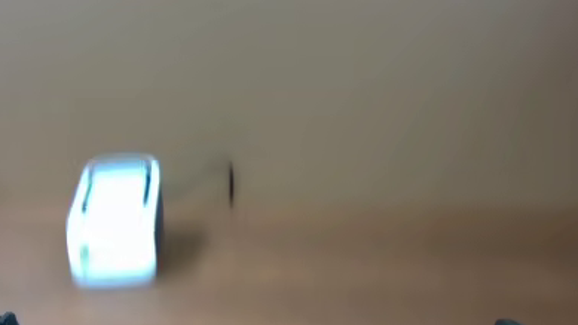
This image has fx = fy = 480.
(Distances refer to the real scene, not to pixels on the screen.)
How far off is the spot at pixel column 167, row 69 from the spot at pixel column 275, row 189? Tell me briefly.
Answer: Around 21.2 cm.
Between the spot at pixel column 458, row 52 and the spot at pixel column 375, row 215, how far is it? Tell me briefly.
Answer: About 21.5 cm, straight-line.
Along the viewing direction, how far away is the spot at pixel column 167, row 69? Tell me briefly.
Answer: Around 60.0 cm.
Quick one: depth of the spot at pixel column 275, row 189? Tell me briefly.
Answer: Roughly 65.2 cm.
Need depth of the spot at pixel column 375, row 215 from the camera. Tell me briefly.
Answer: That's 60.5 cm.
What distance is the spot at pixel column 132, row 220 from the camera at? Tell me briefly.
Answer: 47.7 cm or so.
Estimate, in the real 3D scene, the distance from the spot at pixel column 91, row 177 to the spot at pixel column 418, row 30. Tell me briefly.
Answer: 40.6 cm
